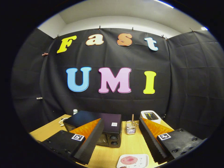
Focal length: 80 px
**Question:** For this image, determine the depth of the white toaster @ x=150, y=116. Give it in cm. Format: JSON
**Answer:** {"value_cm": 46.6}

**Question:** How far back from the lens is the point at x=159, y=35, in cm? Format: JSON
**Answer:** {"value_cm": 90.3}

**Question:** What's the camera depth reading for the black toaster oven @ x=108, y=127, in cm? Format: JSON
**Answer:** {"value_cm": 32.8}

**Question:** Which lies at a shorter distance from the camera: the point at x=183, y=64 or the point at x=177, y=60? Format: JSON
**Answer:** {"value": "point at x=183, y=64"}

